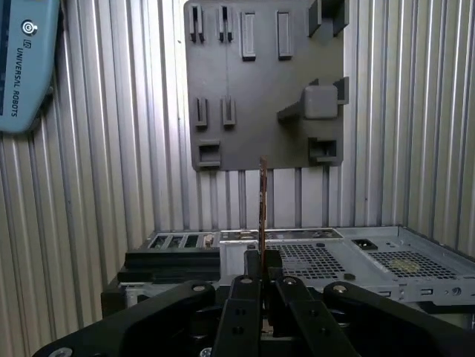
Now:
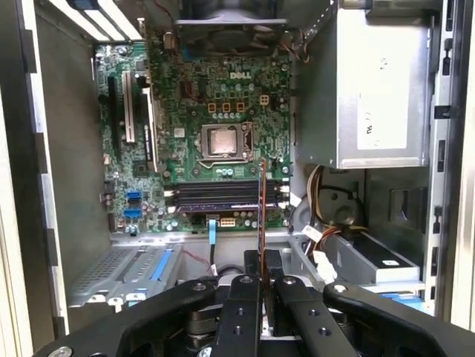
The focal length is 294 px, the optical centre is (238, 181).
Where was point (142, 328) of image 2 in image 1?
on the gripper
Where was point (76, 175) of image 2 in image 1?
out of view
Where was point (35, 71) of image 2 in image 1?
out of view
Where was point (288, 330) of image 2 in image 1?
on the gripper
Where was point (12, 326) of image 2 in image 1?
out of view
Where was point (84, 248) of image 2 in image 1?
out of view
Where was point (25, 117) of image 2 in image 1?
out of view
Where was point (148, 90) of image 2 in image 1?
hidden
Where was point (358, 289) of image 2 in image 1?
on the gripper
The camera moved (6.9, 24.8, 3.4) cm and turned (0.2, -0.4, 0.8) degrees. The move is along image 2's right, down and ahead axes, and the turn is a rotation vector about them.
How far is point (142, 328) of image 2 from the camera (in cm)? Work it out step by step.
Same point in image 1: it moves with the camera, so can't triangulate
Estimated depth ≈ 9.1 cm
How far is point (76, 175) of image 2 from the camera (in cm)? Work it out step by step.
Same point in image 1: out of view, so can't triangulate
Estimated depth ≈ 31.5 cm
